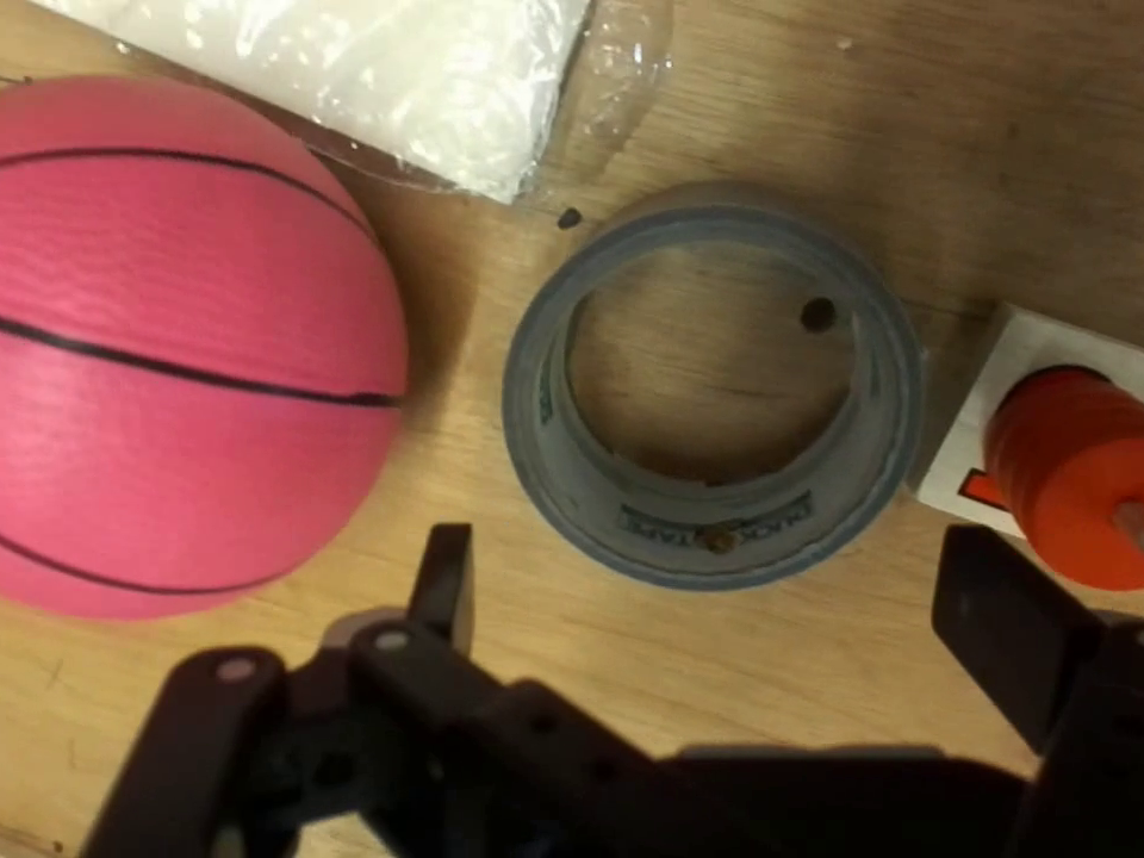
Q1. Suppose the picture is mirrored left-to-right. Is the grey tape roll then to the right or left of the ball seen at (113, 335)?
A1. left

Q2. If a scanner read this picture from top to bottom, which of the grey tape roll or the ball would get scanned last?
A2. the grey tape roll

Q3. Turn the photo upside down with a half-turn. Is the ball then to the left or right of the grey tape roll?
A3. right

